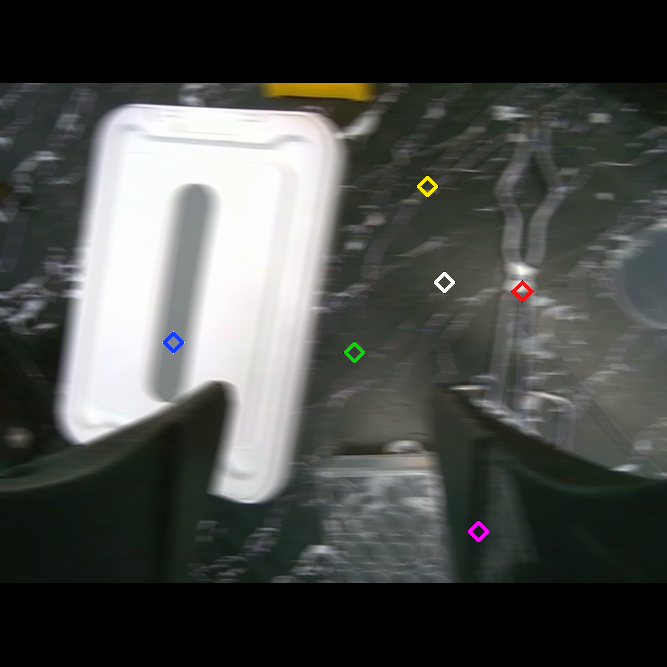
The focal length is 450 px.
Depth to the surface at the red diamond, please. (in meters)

0.280 metres

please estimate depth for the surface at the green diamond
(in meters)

0.324 metres

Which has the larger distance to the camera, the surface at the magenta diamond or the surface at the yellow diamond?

the surface at the yellow diamond

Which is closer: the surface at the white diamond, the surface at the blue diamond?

the surface at the white diamond

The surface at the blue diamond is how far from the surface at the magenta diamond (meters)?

0.307 metres

